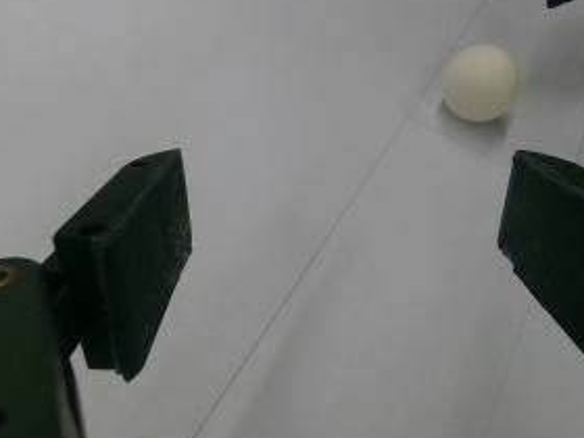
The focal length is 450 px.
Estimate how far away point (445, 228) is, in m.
0.22
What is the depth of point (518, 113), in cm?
26.6
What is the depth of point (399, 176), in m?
0.23
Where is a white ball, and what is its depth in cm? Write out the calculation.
Position in the image: (480, 76)
Endpoints: (443, 82), (518, 82)
Size in pixels = 518 − 443 = 75 px
Physical size ≈ 3.7 cm
Distance from the camera = focal length × physical size / size in pixels = 450 × 3.7 / 75 = 22.2 cm
